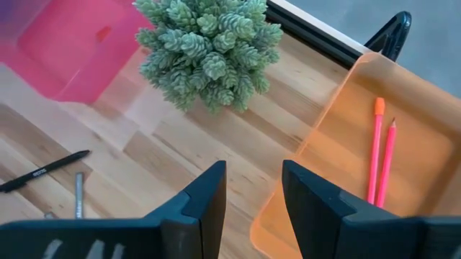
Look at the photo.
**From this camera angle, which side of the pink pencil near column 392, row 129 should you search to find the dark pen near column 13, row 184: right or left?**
left

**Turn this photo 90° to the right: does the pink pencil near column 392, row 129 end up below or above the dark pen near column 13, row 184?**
below

